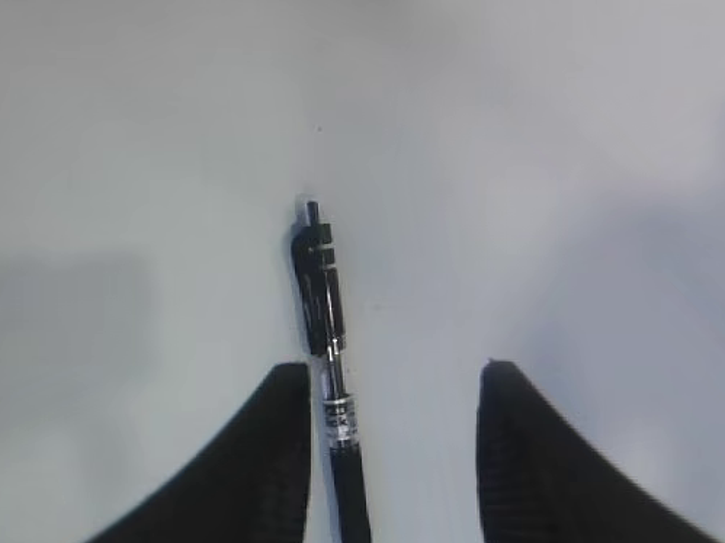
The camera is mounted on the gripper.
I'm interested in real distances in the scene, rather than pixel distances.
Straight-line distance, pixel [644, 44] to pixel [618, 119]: 34mm.
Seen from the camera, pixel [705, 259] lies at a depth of 297mm.
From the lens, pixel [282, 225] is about 274mm away.
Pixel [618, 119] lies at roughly 290mm from the camera.
